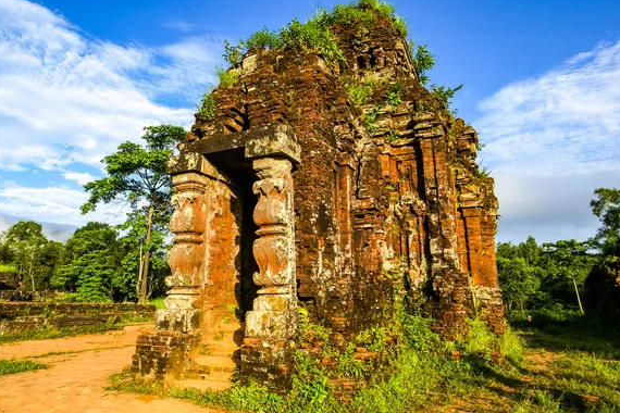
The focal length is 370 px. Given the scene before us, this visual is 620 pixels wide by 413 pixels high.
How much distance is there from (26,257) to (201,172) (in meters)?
42.5

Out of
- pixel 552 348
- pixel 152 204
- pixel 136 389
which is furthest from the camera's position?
pixel 152 204

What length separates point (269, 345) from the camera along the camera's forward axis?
500 centimetres

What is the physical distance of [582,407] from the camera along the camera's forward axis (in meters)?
5.56

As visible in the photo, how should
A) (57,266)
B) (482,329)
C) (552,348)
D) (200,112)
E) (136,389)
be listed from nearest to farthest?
(136,389), (200,112), (482,329), (552,348), (57,266)

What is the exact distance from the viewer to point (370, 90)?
1082cm

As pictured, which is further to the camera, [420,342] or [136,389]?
[420,342]

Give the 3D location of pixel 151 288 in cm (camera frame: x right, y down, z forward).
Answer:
(-1311, 679, 3071)

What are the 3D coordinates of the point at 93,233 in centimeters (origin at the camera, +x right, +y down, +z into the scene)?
(-1903, 233, 3239)

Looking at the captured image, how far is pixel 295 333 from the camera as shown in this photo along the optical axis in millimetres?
5403

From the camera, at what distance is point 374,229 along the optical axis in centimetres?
759

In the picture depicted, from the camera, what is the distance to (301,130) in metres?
6.72

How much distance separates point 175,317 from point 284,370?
2162mm

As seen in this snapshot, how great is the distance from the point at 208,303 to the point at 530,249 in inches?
2124

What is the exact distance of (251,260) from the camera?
763cm

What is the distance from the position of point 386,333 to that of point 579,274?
3107 centimetres

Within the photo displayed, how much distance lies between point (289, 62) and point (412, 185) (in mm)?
4707

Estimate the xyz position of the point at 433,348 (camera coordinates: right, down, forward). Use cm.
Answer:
(263, 302, 800)

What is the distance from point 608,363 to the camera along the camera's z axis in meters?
9.05

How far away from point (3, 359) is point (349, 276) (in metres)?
8.05

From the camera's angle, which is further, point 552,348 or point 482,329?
point 552,348

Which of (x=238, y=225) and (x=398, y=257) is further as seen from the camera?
(x=398, y=257)

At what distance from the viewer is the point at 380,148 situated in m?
10.4
